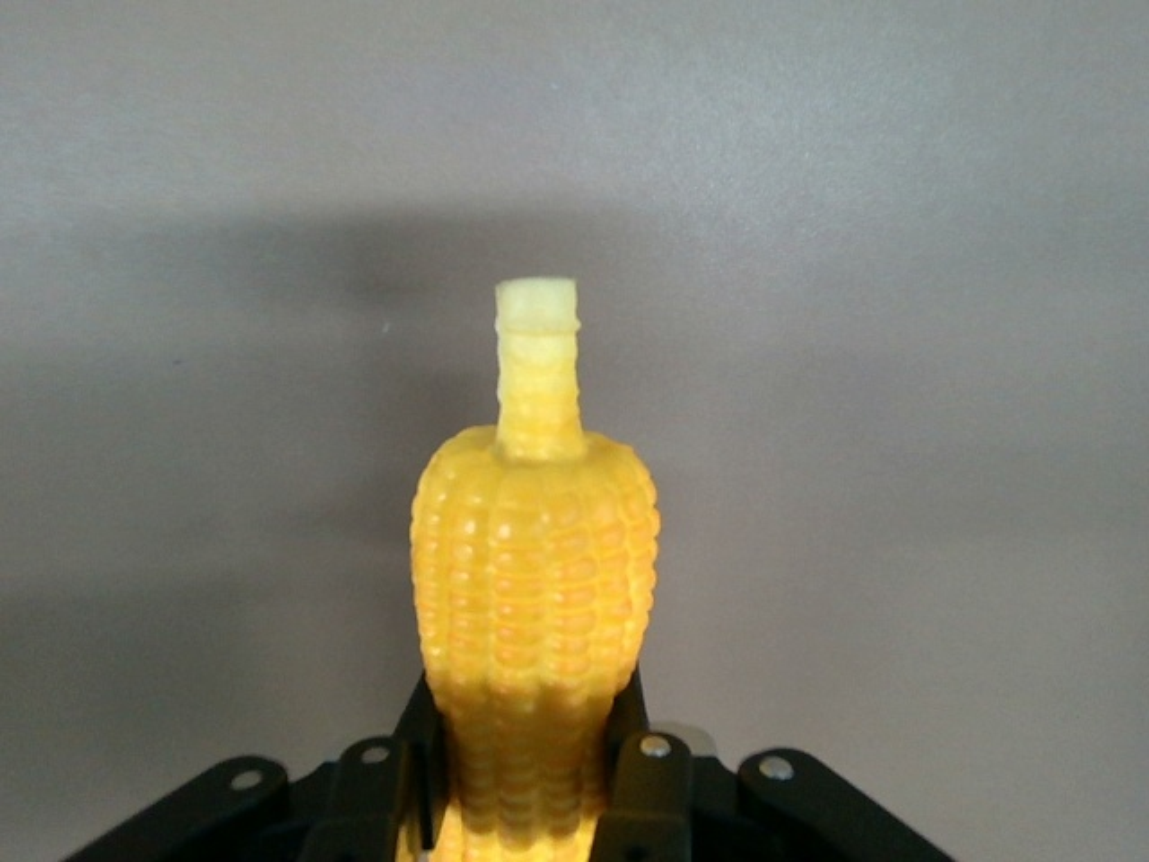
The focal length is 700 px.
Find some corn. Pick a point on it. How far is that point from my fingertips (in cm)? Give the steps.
Where the fingertips would meet: at (533, 686), depth ≈ 16.4 cm
Corn: at (532, 512), depth ≈ 11.7 cm
Forward = object depth - fingertip depth = 11.7 - 16.4 = -4.7 cm
Right of the fingertips ≈ 0.3 cm
Down from the fingertips ≈ -4.6 cm
Total distance = √(forward² + right² + down²) = √((-4.7)² + 0.3² + (-4.6)²) = 6.6 cm
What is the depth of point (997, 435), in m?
0.261
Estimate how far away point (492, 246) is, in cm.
24.1
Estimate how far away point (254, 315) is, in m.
0.249
